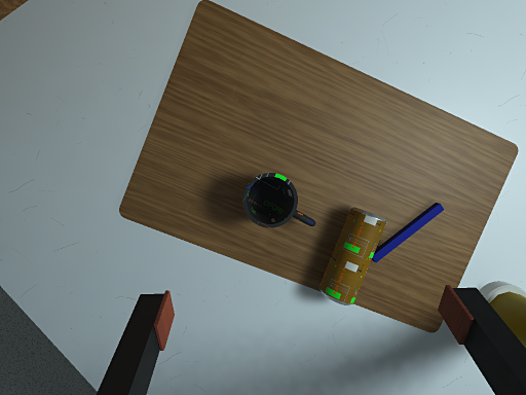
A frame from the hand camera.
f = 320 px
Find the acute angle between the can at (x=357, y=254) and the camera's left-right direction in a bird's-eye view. 69°
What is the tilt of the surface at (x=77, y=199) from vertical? 90°
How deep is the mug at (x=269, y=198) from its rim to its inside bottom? 0.057 m
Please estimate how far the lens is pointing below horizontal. 83°
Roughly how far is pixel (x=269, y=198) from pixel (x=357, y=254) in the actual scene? 0.145 m
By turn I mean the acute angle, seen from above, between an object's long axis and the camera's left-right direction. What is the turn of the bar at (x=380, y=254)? 37°
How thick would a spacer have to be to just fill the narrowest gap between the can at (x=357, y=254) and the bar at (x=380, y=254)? 0.012 m
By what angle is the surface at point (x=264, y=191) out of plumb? 90°
